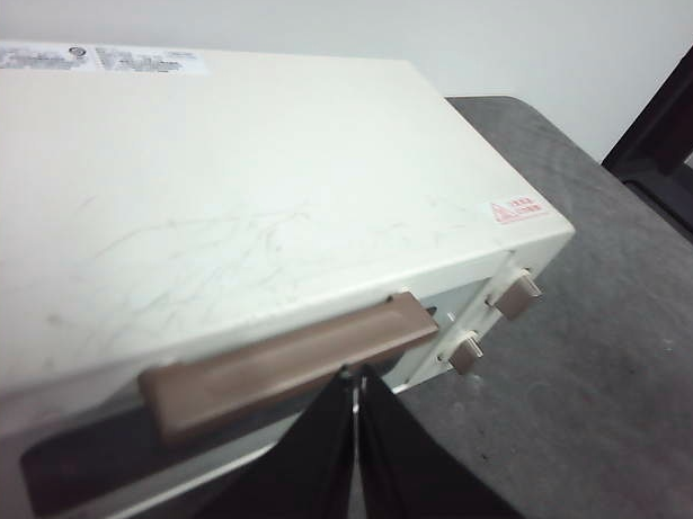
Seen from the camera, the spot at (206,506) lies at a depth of 0.073 metres.
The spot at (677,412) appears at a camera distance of 0.552 metres.
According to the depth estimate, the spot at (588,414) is 0.508 metres from the camera.
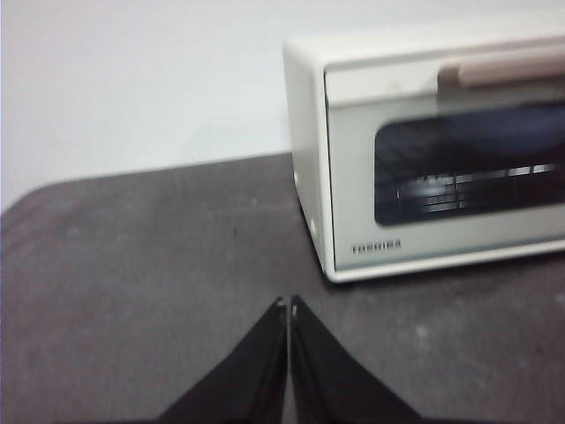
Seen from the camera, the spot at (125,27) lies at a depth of 0.591 metres.
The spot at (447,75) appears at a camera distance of 0.251 metres.
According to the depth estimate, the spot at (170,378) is 0.291 metres from the camera.
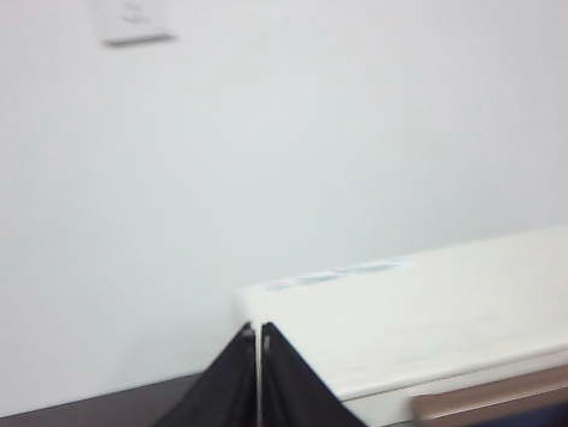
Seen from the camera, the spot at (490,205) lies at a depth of 0.803 metres.
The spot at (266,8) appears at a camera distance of 0.673 metres.
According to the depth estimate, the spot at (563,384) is 0.346 metres from the camera.
